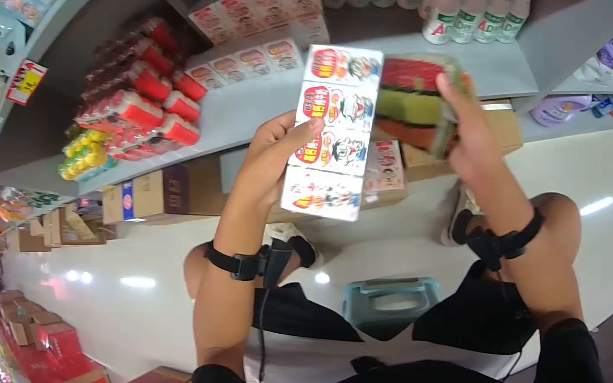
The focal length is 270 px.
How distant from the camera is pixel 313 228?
36.41 inches

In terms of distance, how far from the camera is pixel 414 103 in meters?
0.297

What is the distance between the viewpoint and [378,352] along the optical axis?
1.277ft

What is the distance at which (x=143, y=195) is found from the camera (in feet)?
2.117

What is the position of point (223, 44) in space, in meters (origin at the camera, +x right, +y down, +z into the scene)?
(-0.149, -0.250, 0.393)

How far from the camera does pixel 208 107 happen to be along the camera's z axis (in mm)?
490

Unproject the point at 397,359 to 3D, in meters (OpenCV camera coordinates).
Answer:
(0.140, 0.275, 0.352)

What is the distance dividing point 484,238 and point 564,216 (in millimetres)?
148

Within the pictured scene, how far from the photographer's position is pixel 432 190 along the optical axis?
0.813 m

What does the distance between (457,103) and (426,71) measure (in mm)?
54

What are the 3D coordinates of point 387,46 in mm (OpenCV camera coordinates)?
(136, -254, 398)

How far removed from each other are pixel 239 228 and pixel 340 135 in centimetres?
16.1

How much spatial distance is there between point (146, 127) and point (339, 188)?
13.65 inches

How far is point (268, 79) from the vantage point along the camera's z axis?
18.31 inches

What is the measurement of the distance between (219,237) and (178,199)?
0.439 meters

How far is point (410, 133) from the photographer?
1.079ft

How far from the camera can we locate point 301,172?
301 mm
